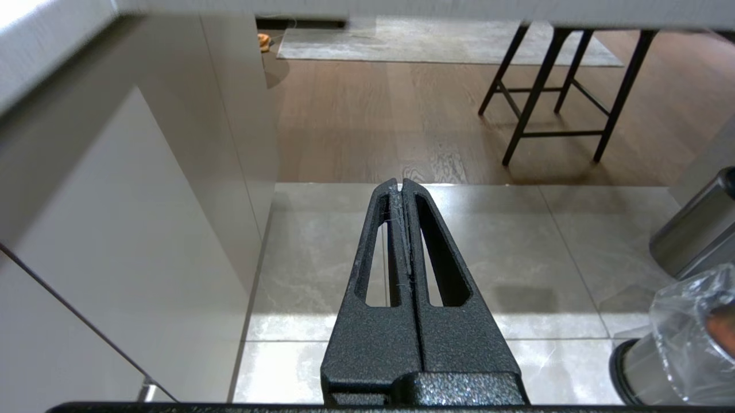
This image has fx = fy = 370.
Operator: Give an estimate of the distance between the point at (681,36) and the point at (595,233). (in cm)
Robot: ~229.9cm
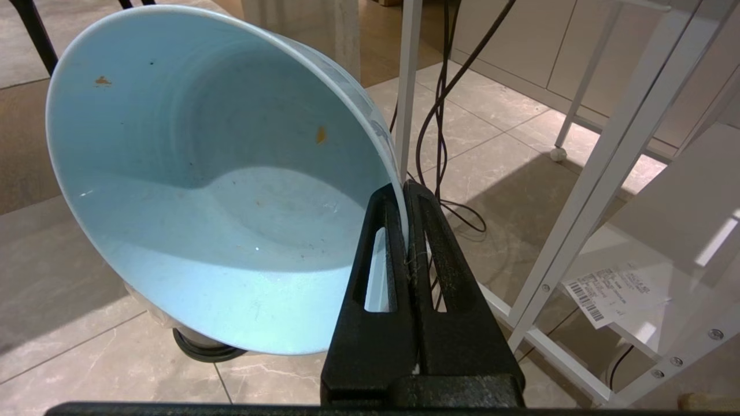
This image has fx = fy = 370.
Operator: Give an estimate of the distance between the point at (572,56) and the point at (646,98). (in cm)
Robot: ~124.0cm
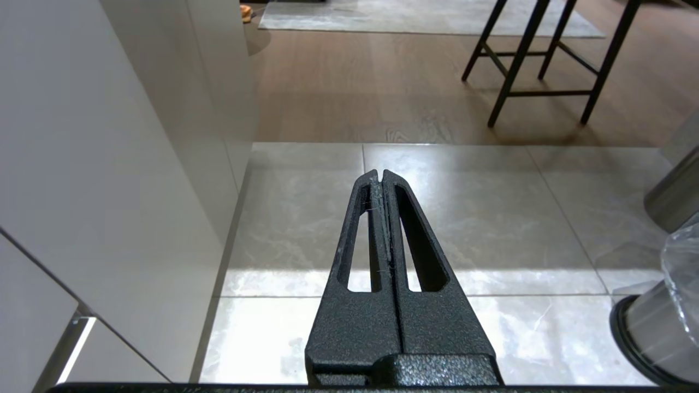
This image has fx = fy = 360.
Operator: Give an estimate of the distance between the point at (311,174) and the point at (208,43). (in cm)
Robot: ~55.2cm
